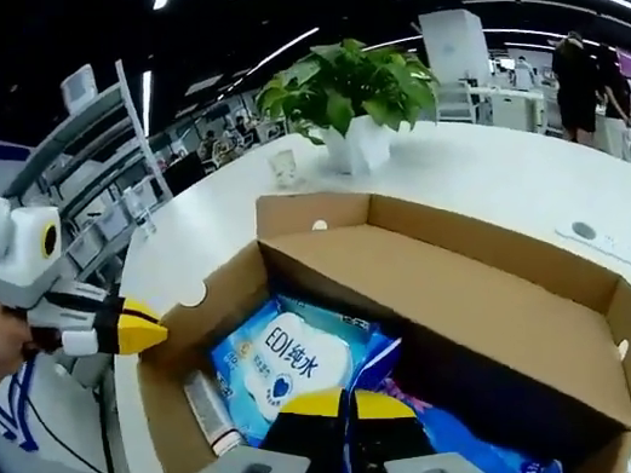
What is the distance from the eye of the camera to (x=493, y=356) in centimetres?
7.8

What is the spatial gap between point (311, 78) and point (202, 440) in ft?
1.70

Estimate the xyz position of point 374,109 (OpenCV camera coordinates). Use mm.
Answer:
(98, -229, 408)

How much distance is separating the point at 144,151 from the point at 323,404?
207.3cm

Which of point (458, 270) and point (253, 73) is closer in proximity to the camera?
point (458, 270)

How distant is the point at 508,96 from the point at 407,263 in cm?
299.6

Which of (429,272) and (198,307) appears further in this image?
(198,307)

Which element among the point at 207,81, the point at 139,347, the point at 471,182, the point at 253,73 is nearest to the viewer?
the point at 139,347

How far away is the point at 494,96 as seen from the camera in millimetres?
1974

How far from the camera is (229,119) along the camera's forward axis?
5.72 meters

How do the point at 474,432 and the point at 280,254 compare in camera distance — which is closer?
the point at 474,432

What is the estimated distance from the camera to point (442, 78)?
3.97 m

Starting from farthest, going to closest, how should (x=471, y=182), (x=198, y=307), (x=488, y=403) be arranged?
1. (x=471, y=182)
2. (x=198, y=307)
3. (x=488, y=403)

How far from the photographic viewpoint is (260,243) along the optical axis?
8.93 inches

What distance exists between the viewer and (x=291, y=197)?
250mm

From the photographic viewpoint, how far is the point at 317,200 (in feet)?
0.89

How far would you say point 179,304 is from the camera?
19.5cm

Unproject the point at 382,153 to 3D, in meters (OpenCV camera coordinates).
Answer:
(0.145, -0.192, 0.546)

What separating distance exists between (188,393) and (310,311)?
14.4cm

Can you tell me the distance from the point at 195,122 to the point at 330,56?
253.77 inches

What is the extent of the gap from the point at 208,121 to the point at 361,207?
6582 mm

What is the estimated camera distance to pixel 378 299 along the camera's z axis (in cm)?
12.8

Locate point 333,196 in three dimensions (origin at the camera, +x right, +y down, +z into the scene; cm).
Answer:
(2.0, -4.5, 28.3)
